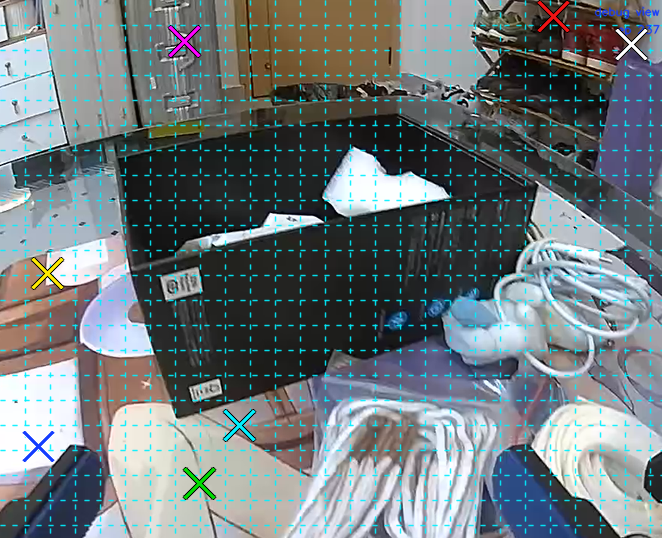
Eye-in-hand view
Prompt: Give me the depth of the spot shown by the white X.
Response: 1159mm.

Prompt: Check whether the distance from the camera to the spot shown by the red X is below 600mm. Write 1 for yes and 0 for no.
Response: 0

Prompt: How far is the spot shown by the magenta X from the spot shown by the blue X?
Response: 1768mm.

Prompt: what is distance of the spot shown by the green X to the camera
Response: 153mm.

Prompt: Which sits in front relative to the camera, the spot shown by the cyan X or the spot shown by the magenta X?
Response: The spot shown by the cyan X.

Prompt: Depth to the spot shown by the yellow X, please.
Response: 263mm.

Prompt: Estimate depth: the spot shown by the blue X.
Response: 157mm.

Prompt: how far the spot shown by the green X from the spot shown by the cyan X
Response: 31mm.

